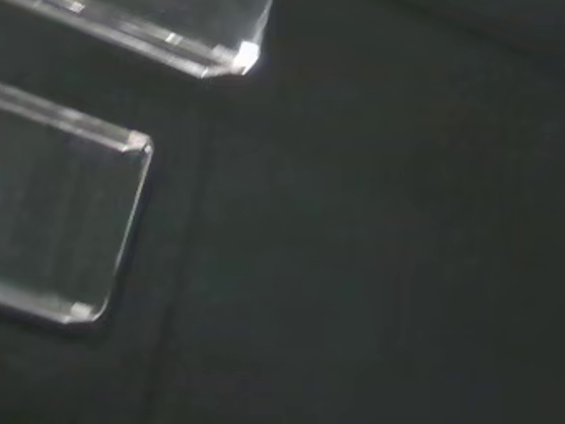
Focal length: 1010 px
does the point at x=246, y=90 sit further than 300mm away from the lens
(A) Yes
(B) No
(A)
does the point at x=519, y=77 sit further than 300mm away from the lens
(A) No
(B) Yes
(B)
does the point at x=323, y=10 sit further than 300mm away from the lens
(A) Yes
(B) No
(A)
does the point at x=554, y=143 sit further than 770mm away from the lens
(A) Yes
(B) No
(B)
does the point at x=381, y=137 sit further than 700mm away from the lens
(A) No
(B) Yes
(A)
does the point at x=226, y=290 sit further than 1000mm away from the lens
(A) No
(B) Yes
(A)
